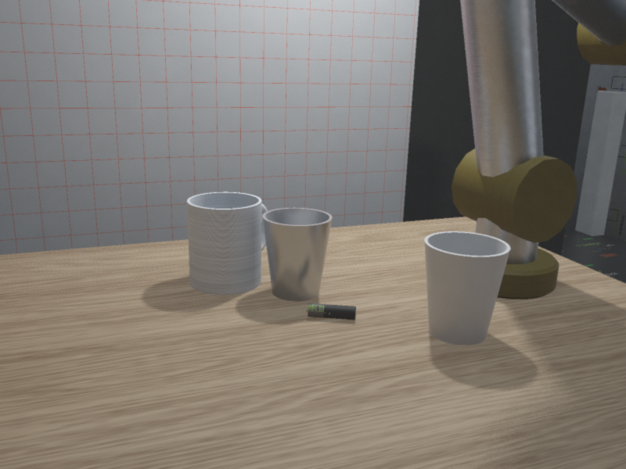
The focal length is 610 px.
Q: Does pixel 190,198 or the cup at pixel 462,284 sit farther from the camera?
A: pixel 190,198
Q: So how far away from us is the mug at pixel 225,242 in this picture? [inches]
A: 26.4 inches
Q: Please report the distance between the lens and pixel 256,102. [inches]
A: 43.7 inches
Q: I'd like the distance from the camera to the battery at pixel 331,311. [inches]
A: 24.7 inches
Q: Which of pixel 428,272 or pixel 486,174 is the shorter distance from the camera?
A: pixel 428,272
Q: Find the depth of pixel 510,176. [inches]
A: 26.4 inches
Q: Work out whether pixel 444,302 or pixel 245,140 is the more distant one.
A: pixel 245,140
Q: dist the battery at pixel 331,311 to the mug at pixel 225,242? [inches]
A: 5.6 inches
